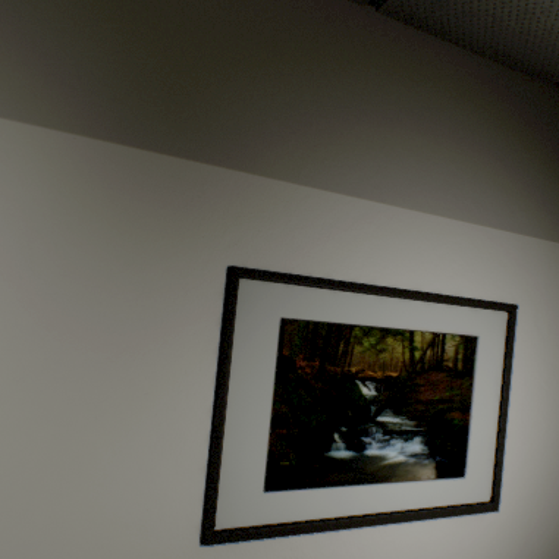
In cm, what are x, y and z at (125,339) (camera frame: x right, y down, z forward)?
(-46, 18, 141)

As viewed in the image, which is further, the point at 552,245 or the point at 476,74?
the point at 552,245

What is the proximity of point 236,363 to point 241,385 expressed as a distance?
3.0 inches

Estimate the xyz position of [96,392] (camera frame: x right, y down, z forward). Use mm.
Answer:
(-533, 334, 1370)

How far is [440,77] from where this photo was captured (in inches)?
74.5

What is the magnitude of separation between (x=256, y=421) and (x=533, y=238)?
1.48m

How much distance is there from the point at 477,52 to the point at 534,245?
853 millimetres

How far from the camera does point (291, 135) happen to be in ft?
5.36

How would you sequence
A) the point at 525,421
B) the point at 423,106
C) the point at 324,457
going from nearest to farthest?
the point at 324,457, the point at 423,106, the point at 525,421

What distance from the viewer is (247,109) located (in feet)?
5.17

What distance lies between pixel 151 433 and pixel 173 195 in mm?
732

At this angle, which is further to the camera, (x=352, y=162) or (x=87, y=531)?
(x=352, y=162)

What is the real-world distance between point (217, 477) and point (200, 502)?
0.33ft

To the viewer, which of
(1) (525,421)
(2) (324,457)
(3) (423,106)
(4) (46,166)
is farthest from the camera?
(1) (525,421)

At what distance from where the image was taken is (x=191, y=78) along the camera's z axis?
1510 mm

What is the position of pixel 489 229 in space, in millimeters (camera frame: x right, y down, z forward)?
(891, -205, 1976)

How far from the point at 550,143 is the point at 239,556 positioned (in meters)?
2.15

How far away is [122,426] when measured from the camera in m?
1.39

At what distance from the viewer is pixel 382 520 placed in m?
1.70

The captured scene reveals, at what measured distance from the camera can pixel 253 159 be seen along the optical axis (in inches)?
62.2

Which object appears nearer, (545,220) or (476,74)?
(476,74)

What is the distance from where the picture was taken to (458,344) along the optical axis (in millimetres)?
1885

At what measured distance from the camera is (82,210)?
1376 millimetres
